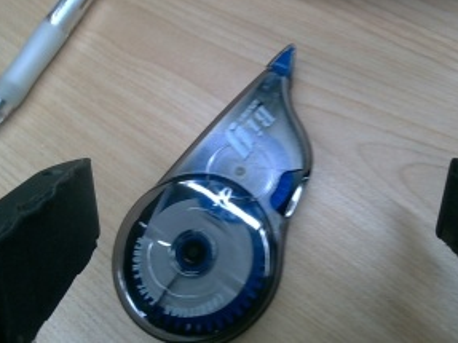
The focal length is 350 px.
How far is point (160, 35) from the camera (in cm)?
15.1
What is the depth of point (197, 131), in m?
0.131
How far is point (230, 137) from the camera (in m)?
0.111
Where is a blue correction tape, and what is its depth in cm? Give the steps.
Location: (198, 254)
Edge pixels: (137, 324), (308, 143)
Size in the image = sqrt((308 - 137)^2 + (324 - 143)^2) = 249 px
Actual size: about 7.2 cm
Depth = focal length * actual size / size in the image = 350 * 7.2 / 249 = 10.1 cm
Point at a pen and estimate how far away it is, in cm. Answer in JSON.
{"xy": [10, 90], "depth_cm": 13.8}
